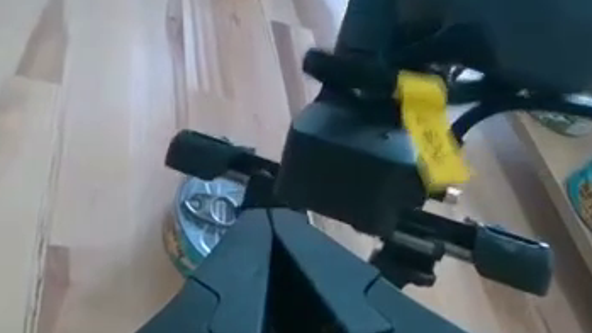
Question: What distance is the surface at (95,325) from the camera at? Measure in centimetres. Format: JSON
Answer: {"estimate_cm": 28.4}

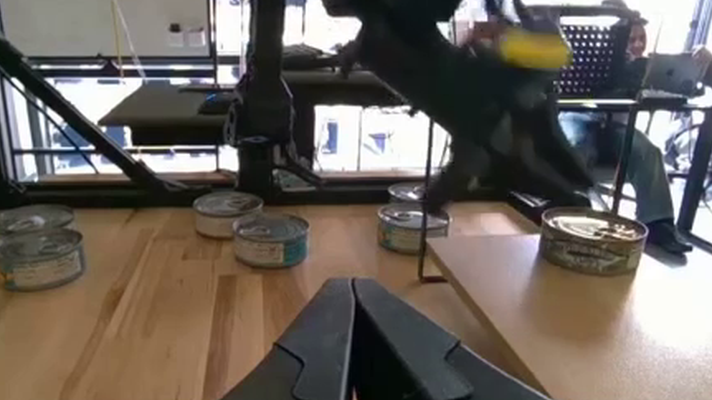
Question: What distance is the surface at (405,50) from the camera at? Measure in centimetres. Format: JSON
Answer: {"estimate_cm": 39.6}

